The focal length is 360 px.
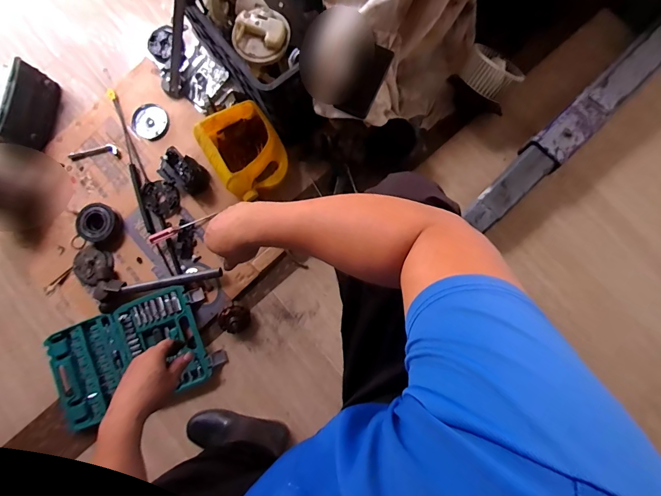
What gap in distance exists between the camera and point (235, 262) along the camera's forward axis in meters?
0.52

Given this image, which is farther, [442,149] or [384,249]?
[442,149]

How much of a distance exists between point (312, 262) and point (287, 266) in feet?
0.21

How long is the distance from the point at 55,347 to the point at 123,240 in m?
0.30

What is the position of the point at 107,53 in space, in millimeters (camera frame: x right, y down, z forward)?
(-658, -575, 1049)

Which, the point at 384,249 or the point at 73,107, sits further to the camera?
the point at 73,107

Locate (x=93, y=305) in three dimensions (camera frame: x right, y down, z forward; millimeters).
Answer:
(-612, 148, 917)

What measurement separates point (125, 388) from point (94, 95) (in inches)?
37.29

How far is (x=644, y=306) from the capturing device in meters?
0.96

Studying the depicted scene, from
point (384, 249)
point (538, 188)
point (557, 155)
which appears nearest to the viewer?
point (384, 249)

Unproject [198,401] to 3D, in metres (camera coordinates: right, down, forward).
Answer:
(-0.328, 0.381, 0.880)

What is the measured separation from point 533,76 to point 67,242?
4.325 ft

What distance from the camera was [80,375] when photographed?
0.88 meters

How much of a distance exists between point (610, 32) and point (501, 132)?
1.327 feet

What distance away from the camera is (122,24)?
1064 mm

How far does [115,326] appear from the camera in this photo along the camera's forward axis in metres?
0.88

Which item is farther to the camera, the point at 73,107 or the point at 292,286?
the point at 73,107

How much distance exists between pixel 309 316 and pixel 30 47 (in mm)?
1207

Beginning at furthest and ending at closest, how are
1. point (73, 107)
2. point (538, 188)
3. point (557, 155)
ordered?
point (73, 107), point (538, 188), point (557, 155)

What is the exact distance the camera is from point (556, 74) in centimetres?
97.0

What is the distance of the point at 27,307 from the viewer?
0.91 metres

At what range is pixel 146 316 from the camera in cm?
88.1

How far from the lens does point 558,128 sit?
837mm
